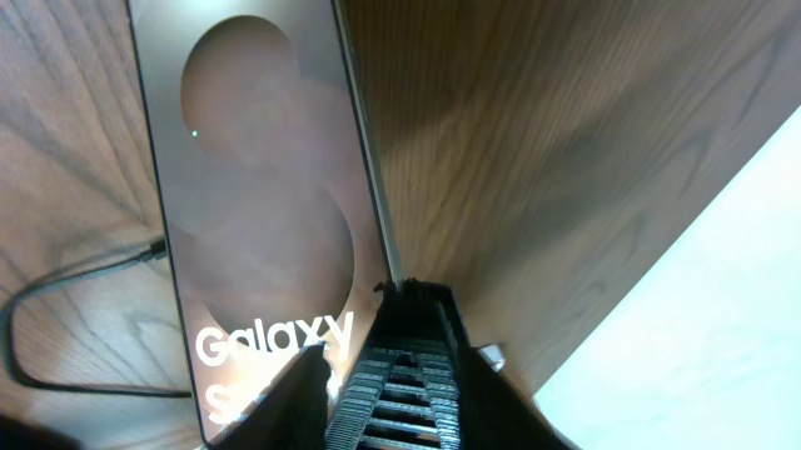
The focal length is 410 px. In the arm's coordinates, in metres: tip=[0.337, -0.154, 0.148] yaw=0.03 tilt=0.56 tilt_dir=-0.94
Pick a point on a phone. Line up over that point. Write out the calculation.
Phone: at (282, 244)
Where the gripper would land: (359, 251)
Gap right in the image ≈ -0.021 m
Gap up in the image ≈ -0.007 m
Image right, in the arm's axes = (cos(yaw), sin(yaw)) = (cos(0.03), sin(0.03)) = (1.000, 0.030)
Image up, in the arm's axes = (-sin(yaw), cos(yaw)) = (-0.030, 1.000)
Move = gap right × image right + gap up × image up = -0.021 × (1.000, 0.030) + (-0.007) × (-0.030, 1.000) = (-0.021, -0.008) m
Goal = tip + move = (0.337, -0.154) + (-0.021, -0.008) = (0.316, -0.162) m
Distance to move = √((-0.021)² + (-0.008)²) = 0.022 m
Lined up to begin with (within 0.02 m)? 0.022 ≥ 0.02, so no
